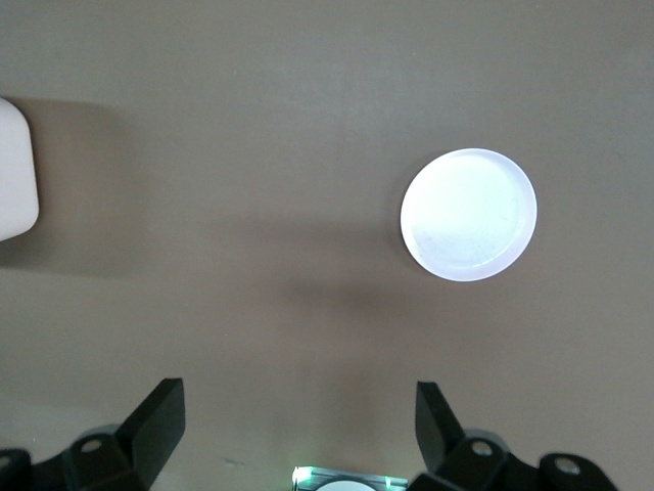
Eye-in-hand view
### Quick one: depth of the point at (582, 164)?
53.8 cm

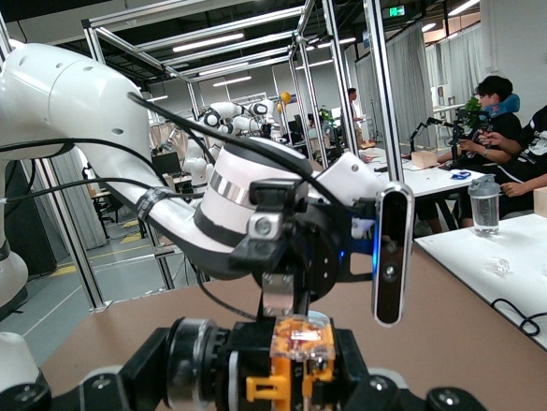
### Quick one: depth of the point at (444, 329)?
78.4 cm

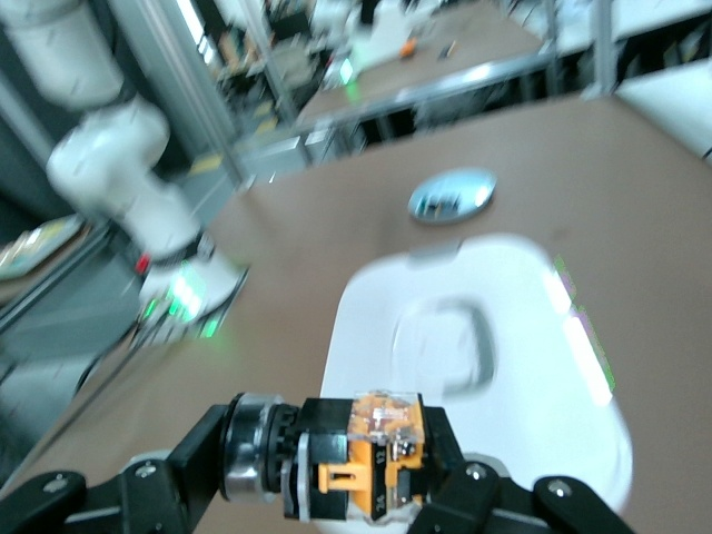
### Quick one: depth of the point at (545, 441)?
30.6 cm

